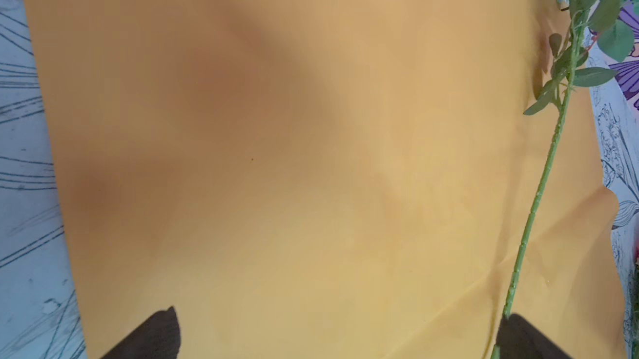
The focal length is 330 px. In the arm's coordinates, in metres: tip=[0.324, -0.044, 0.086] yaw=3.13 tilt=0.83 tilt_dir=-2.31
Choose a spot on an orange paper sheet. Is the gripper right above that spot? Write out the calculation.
Orange paper sheet: at (291, 37)
Going straight down, the gripper lands at: (237, 278)
Offset right in the picture ≈ 0.026 m
Offset up in the picture ≈ 0.117 m
Picture right, in the arm's axes = (cos(yaw), sin(yaw)) = (cos(3.13), sin(3.13)) = (-1.000, 0.012)
Picture up, in the arm's axes = (-sin(yaw), cos(yaw)) = (-0.012, -1.000)
Move = offset right · picture right + offset up · picture up = 0.026 · (-1.000, 0.012) + 0.117 · (-0.012, -1.000) = (-0.027, -0.117) m
Goal = tip + move = (0.324, -0.044) + (-0.027, -0.117) = (0.297, -0.161) m
Distance to move = √((-0.027)² + (-0.117)²) = 0.120 m
Lined up (within 0.02 m)? 0.120 ≥ 0.02, so no
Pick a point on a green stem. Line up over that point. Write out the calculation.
Green stem: at (577, 29)
Going straight down, the gripper lands at: (237, 278)
Offset right in the picture ≈ 0.332 m
Offset up in the picture ≈ 0.189 m
Picture right, in the arm's axes = (cos(yaw), sin(yaw)) = (cos(3.13), sin(3.13)) = (-1.000, 0.012)
Picture up, in the arm's axes = (-sin(yaw), cos(yaw)) = (-0.012, -1.000)
Move = offset right · picture right + offset up · picture up = 0.332 · (-1.000, 0.012) + 0.189 · (-0.012, -1.000) = (-0.334, -0.185) m
Goal = tip + move = (0.324, -0.044) + (-0.334, -0.185) = (-0.010, -0.229) m
Distance to move = √((-0.334)² + (-0.185)²) = 0.382 m
Lined up already (within 0.02 m)? 0.382 ≥ 0.02, so no
